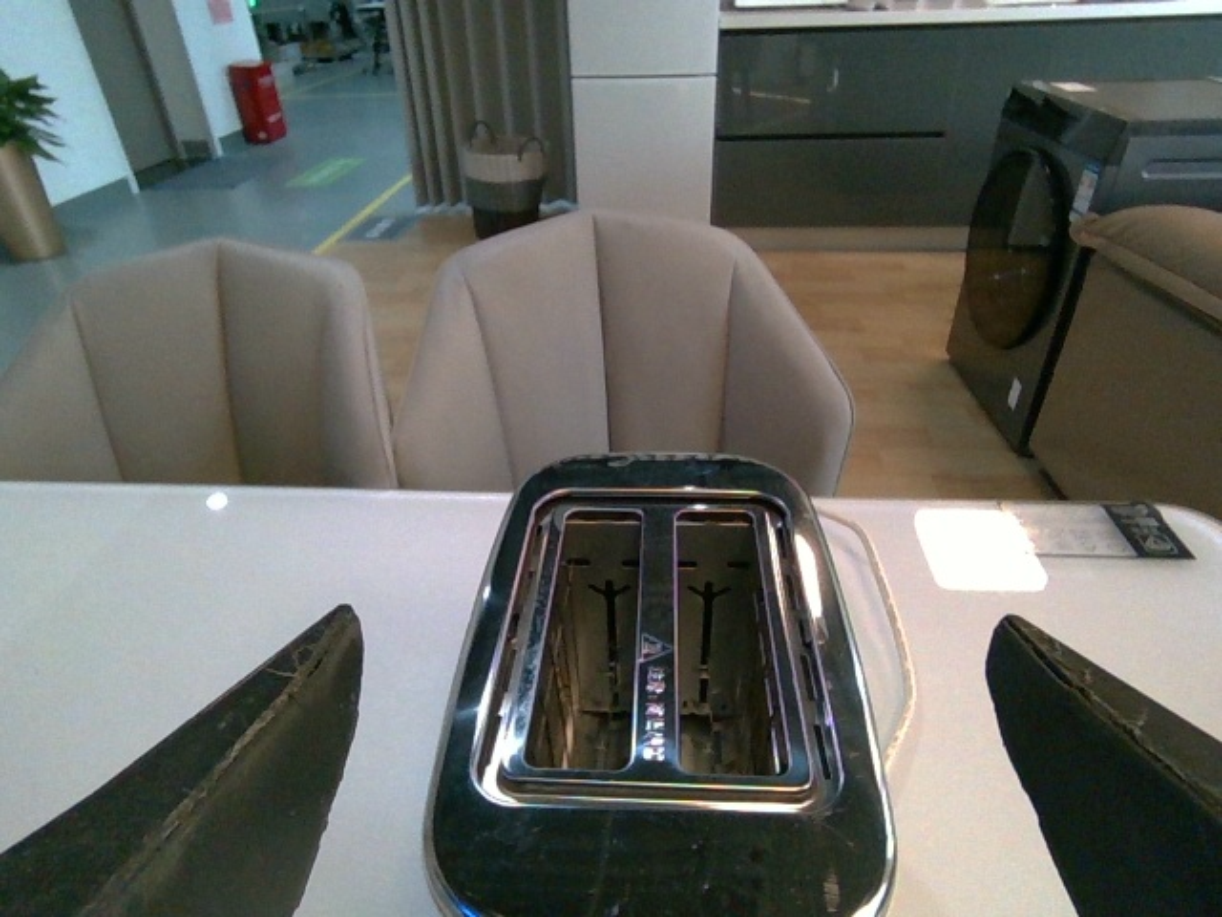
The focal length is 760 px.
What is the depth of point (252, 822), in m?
0.074
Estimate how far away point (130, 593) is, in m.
0.619
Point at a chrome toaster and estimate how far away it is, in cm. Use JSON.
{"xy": [659, 749], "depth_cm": 25.6}
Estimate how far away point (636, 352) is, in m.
0.883
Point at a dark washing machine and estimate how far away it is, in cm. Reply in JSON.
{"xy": [1135, 151], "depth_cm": 164.6}
